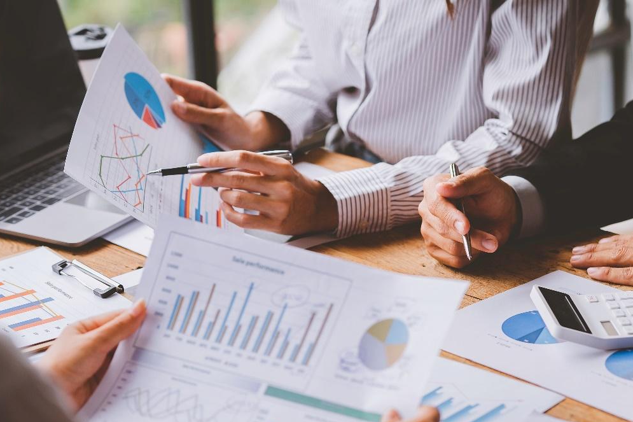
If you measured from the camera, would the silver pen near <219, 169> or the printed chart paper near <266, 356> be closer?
printed chart paper
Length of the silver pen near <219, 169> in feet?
0.5
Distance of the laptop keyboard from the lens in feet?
4.8
